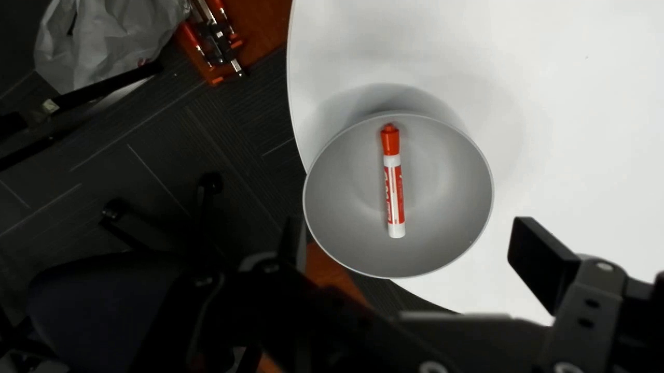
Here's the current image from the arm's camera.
object width the bowl at (451, 223): 17.3 centimetres.
lens-to-marker at (395, 187) distance: 38.8 centimetres.
camera-to-bowl at (451, 223) distance: 39.7 centimetres.
